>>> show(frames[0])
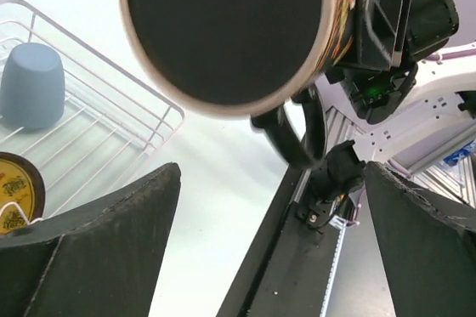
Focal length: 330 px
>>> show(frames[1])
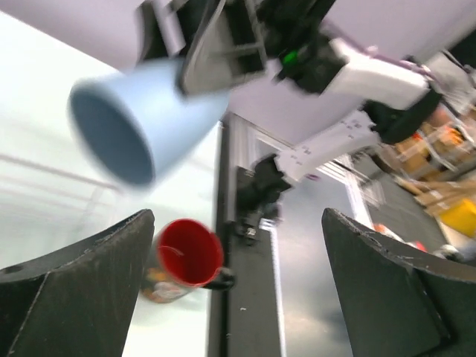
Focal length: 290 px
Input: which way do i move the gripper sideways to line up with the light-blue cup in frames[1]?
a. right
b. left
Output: b. left
